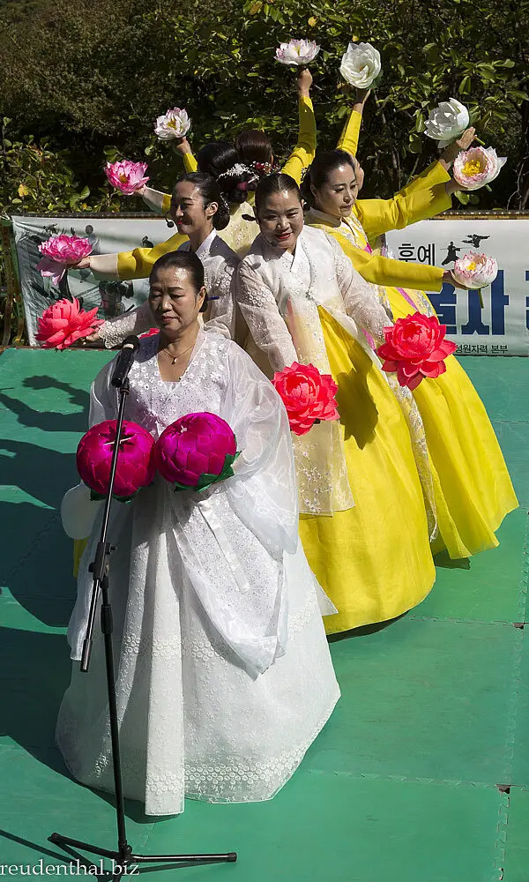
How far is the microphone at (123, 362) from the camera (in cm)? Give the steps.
Edges: (133, 336), (115, 388)
True span across the line of sight ≈ 17.6 cm
Apparent span = √((133 - 115)² + (388 - 336)²) = 55 px
Focal length ≈ 1140 px
Depth = focal length × true span / apparent span = 1140 × 17.6 / 55 = 364.8 cm
